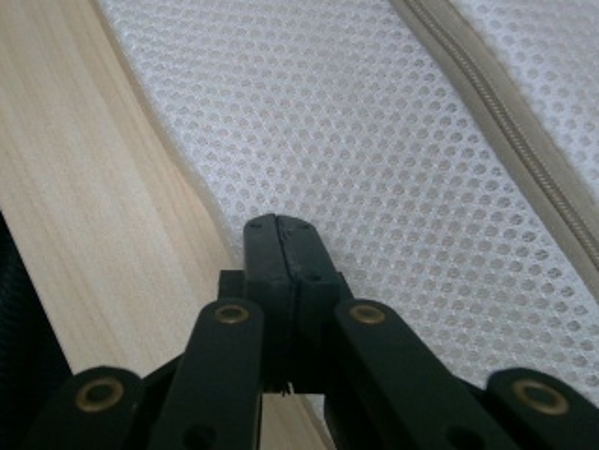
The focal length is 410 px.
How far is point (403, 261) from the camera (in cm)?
10.7
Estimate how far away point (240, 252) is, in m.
0.114
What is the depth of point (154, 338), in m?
0.115
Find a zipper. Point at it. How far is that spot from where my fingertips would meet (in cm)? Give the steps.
Where the fingertips would meet: at (273, 248), depth ≈ 11.2 cm
Zipper: at (519, 120), depth ≈ 10.6 cm
Ahead = object depth - fingertip depth = 10.6 - 11.2 = -0.6 cm
Right of the fingertips ≈ 6.4 cm
Down from the fingertips ≈ -3.4 cm
Total distance = √(ahead² + right² + down²) = √((-0.6)² + 6.4² + (-3.4)²) = 7.3 cm
